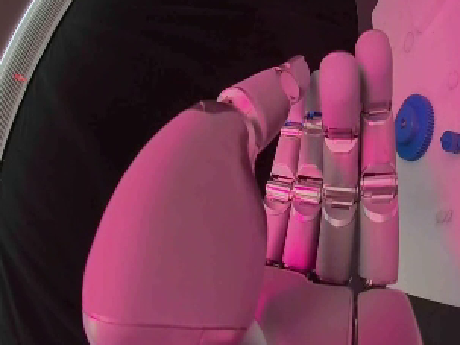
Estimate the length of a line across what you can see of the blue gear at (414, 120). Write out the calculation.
True size ≈ 5.8 cm
Edges: (414, 94), (414, 160)
Size in pixels = 160 − 94 = 66 px
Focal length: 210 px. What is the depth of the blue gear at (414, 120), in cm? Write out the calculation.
Distance from the camera = focal length × true size / size in pixels = 210 × 5.8 / 66 = 18.5 cm
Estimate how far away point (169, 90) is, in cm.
69.4
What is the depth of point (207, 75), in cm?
70.1
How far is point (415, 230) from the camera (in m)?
0.157
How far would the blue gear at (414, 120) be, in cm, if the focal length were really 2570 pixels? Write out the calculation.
Distance from the camera = focal length × true size / size in pixels = 2570 × 5.8 / 66 = 225.8 cm
